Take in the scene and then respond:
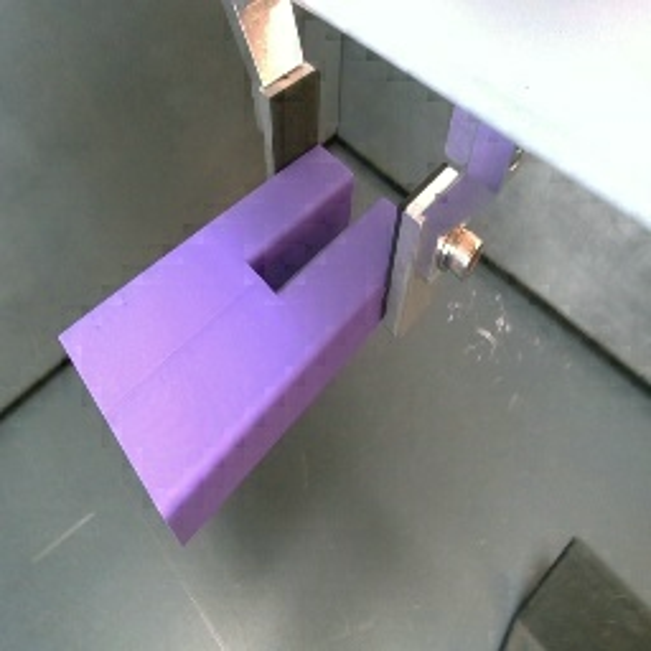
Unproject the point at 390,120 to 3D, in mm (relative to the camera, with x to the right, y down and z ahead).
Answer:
(59, -126, 321)

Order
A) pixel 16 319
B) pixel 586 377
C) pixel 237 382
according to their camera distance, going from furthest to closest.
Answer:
pixel 586 377, pixel 16 319, pixel 237 382

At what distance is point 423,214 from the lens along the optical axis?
0.114 meters

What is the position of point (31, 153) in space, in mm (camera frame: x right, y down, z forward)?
(-159, -73, 218)

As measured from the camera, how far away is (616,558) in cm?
20.9

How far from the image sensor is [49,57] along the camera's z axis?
22.0 cm

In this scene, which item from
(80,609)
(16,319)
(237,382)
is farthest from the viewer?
(16,319)

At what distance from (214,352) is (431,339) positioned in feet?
0.593

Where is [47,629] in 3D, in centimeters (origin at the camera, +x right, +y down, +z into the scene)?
(-12.5, 10.4, 18.2)

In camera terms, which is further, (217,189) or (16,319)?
(217,189)

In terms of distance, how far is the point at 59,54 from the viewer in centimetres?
22.3

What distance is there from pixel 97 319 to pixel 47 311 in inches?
5.53

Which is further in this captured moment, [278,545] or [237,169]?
[237,169]

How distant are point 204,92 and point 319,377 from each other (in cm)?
20.9

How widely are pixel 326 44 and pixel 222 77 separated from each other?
100mm

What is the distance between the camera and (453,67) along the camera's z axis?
6.7 cm

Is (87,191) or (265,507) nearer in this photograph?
(265,507)

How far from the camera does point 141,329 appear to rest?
119 millimetres

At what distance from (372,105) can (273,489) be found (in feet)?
0.796

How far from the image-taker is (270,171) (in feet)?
0.540

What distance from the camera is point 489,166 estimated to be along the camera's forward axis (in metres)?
0.106

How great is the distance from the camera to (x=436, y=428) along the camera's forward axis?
0.775 ft

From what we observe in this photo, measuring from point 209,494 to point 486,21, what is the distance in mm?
101
